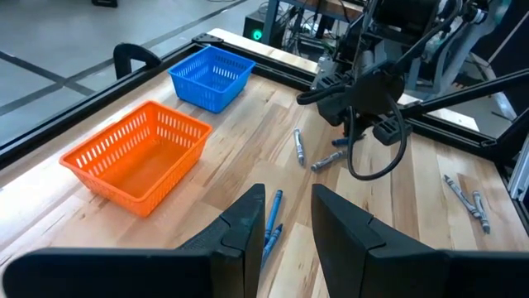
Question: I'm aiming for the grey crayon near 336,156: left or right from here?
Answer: Going by the photo, right.

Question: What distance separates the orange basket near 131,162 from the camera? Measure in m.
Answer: Estimated at 0.38 meters.

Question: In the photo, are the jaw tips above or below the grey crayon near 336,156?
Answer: In the photo, the jaw tips are below the grey crayon near 336,156.

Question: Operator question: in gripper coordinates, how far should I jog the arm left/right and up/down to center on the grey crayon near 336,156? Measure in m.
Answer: The in-plane displacement from the gripper axis to the grey crayon near 336,156 amounts to 0.11 meters right and 0.11 meters down.

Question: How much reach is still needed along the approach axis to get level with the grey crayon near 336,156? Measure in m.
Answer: I'd say 0.35 meters.

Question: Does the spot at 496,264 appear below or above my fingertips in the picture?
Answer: In the picture, the spot at 496,264 is below the fingertips.

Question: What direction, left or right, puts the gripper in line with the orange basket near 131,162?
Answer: The answer is left.

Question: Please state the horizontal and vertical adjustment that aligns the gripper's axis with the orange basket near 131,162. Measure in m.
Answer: The gripper should go 0.20 meters left and 0.09 meters down.

